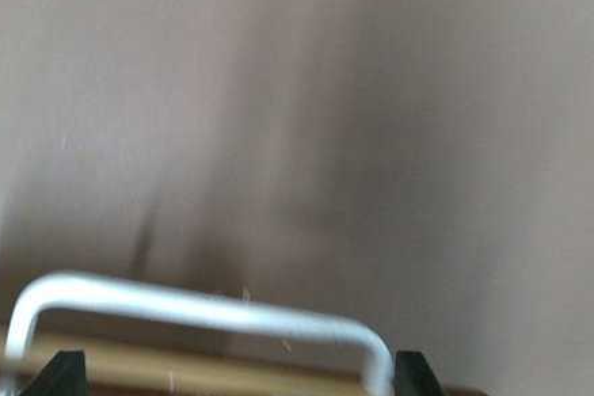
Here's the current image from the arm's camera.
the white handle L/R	left
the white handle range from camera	229 mm
